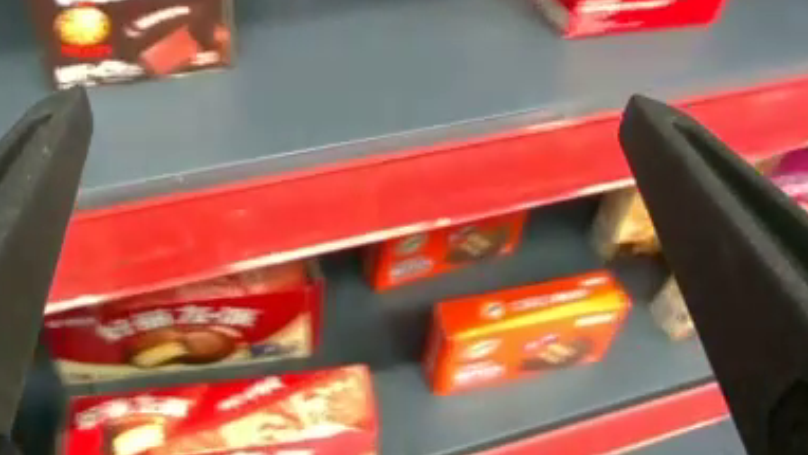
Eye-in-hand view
Question: Guess how far the orange box at (515, 333) is from the lens. [cm]
Answer: 61.3 centimeters

Question: Can you estimate how long the orange box at (515, 333) is? [cm]
Answer: 18.6 centimeters

